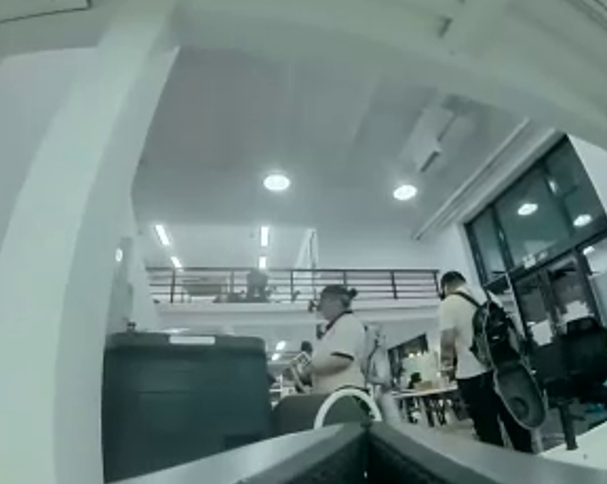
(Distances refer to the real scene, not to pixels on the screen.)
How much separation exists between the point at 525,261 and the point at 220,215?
20.300ft

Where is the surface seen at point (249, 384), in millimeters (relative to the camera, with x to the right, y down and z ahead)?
(-179, 440, 942)

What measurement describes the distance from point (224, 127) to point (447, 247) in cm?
529.1

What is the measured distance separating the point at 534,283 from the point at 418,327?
2.649 metres

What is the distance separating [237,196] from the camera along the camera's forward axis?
650.1 centimetres

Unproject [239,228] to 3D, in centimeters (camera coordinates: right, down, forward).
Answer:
(-137.8, -30.0, 689.6)

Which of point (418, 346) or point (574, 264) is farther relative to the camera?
point (418, 346)

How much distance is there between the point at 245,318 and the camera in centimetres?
586.0

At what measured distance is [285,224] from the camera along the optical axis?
7109 millimetres

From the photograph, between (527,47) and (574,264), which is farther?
(574,264)

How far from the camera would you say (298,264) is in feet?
22.402

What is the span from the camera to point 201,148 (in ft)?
17.719

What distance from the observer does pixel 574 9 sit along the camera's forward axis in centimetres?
121.9

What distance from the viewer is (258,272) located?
6.453 metres

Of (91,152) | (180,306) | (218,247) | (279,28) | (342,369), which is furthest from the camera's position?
(218,247)

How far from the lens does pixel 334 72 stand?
4338 millimetres

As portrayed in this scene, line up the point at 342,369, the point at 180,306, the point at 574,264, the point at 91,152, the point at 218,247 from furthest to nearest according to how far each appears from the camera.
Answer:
the point at 218,247
the point at 180,306
the point at 574,264
the point at 342,369
the point at 91,152

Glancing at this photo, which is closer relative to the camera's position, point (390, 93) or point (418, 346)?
point (390, 93)

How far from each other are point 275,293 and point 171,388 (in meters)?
5.533

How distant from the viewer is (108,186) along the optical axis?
845 mm

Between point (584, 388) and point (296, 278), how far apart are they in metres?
5.336

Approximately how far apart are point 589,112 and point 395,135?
12.038 feet

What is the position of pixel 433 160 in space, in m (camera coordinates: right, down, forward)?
(2.256, -1.493, 5.289)
